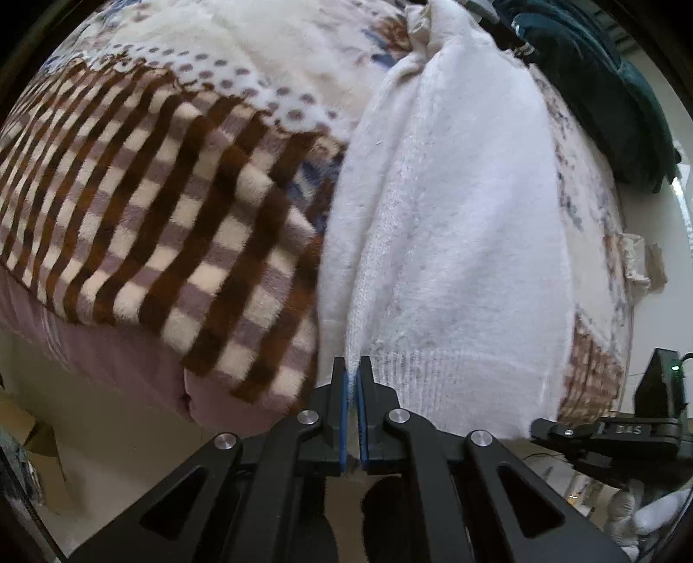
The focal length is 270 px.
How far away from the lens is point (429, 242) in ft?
0.526

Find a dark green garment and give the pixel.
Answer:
(607, 100)

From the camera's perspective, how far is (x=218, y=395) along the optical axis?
0.473 feet

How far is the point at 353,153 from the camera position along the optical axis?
6.04 inches

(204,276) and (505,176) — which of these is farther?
(505,176)

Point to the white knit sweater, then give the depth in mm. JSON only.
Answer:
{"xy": [455, 243], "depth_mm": 168}

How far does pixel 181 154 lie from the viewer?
12.0 cm

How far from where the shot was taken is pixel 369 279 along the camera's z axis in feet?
0.413

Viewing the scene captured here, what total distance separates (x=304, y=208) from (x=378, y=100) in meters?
0.103

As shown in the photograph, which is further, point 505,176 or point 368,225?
point 505,176

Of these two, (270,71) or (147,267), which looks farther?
(270,71)

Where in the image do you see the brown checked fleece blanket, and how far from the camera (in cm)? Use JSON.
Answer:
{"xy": [152, 208], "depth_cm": 11.5}

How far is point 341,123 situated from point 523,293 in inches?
7.99

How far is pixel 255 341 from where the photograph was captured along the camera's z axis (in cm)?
13.0

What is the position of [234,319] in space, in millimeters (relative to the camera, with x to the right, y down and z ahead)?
(-59, 14, 126)

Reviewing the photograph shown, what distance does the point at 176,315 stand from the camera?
11.2 centimetres

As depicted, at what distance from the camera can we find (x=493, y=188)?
0.194m

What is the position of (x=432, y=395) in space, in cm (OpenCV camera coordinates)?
(5.0, 6.4, 15.1)

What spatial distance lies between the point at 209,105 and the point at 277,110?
0.162 ft

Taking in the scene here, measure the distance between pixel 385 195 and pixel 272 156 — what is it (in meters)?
0.076
